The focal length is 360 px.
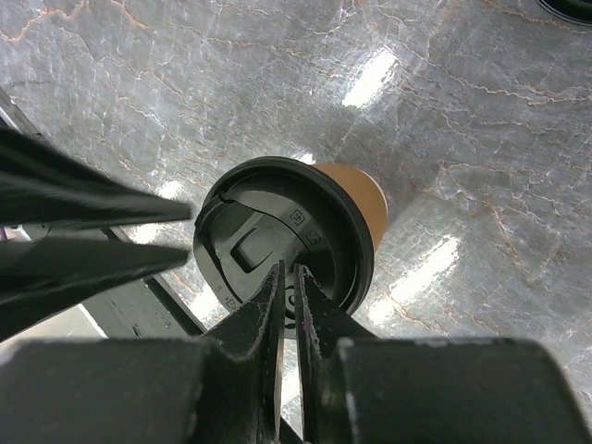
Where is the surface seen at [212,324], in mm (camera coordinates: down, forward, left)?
(24, 87, 20)

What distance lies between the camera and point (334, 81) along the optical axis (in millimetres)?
230

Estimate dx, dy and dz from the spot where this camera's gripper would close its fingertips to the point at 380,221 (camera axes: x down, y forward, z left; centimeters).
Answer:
(-2.1, 6.0, -5.2)

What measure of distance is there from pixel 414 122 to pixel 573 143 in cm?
7.9

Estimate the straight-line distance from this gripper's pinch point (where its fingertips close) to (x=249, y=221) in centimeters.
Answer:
2.9

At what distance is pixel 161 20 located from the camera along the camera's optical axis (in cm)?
28.2

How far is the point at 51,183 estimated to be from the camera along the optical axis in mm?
112

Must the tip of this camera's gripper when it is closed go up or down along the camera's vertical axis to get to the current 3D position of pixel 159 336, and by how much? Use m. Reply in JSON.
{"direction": "down", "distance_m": 0.101}

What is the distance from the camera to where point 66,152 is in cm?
38.5

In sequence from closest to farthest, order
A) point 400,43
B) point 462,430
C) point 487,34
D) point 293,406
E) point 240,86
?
point 462,430
point 487,34
point 400,43
point 240,86
point 293,406

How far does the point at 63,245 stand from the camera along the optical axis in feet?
0.495

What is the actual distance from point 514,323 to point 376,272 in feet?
0.287

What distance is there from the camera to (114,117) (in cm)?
33.5

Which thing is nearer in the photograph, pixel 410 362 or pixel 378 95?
pixel 410 362

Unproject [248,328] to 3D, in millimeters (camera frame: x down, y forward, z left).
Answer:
(25, 85, 11)

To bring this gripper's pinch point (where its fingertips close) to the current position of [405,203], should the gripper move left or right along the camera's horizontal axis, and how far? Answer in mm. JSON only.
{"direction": "right", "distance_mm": 72}

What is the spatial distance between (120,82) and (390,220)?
0.867ft

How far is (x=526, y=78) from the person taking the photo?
0.183 metres

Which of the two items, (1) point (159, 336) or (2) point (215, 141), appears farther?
(1) point (159, 336)

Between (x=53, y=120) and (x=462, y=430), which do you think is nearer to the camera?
(x=462, y=430)

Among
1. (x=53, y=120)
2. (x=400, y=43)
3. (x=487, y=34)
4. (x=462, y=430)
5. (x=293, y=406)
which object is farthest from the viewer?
(x=53, y=120)

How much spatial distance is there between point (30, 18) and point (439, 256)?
441 millimetres

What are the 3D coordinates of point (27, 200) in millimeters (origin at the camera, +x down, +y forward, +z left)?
(-7, 103, 77)

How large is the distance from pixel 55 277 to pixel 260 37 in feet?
0.655

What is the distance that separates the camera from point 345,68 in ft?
0.738

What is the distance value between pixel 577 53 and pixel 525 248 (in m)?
0.101

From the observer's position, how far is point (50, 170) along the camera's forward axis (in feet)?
0.422
